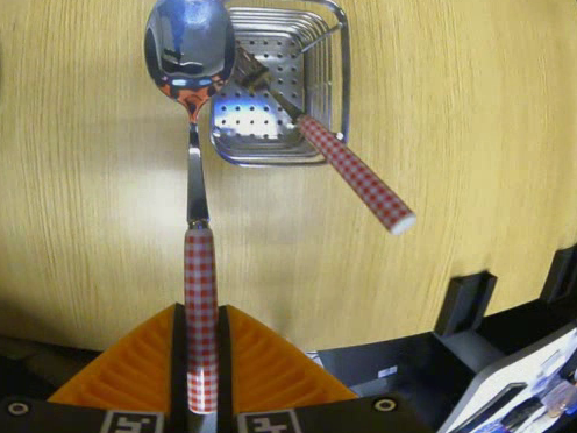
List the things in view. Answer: Spoon, fork, metal basket, wooden surface, orange gripper fingers
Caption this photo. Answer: Gripper holding a checked-handle spoon near a metal basket
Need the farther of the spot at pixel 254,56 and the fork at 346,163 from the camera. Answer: The spot at pixel 254,56.
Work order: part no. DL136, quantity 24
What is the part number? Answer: DL136
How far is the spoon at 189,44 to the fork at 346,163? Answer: 9.7 cm.
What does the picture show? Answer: A gripper with orange fingers holds a spoon with a red-and-white checked handle over a wooden surface, beside a metal basket with a matching fork resting in it.
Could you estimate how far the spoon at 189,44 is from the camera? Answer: 13.3 cm.
